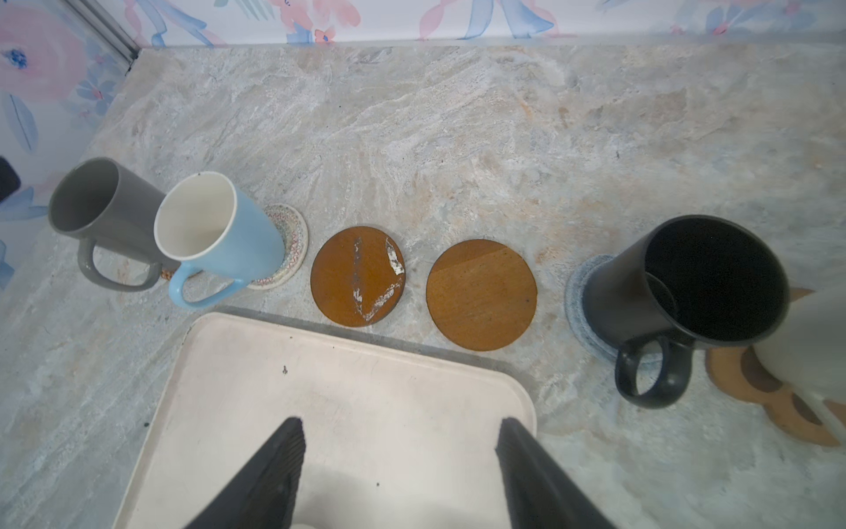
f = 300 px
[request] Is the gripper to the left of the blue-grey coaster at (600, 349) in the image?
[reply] yes
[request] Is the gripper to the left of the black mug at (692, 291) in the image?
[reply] yes
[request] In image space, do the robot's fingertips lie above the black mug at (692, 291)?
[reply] no
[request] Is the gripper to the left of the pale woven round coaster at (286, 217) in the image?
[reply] no
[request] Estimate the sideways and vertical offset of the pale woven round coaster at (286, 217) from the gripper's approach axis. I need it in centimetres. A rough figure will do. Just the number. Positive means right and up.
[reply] [-14, -3]
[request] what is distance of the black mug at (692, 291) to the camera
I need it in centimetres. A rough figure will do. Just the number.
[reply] 25
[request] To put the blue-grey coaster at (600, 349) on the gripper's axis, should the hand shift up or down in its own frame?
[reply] down
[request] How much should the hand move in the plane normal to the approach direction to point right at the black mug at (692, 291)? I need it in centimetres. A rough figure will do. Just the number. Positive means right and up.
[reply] [25, -4]
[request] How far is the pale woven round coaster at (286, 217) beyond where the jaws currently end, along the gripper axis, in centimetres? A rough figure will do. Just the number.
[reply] 30
